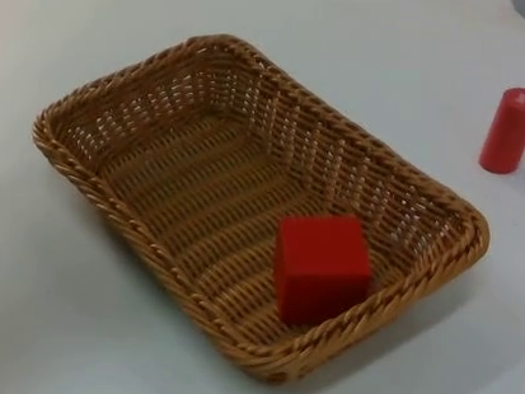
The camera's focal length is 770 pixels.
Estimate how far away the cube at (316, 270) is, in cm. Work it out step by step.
True span ≈ 5.6 cm
Edges: (275, 270), (370, 270)
Apparent span = 370 - 275 = 95 px
Distance from the camera = focal length · true span / apparent span = 770 · 5.6 / 95 = 45.4 cm
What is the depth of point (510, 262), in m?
0.545
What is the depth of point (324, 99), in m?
0.682
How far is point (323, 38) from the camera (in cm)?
75.2
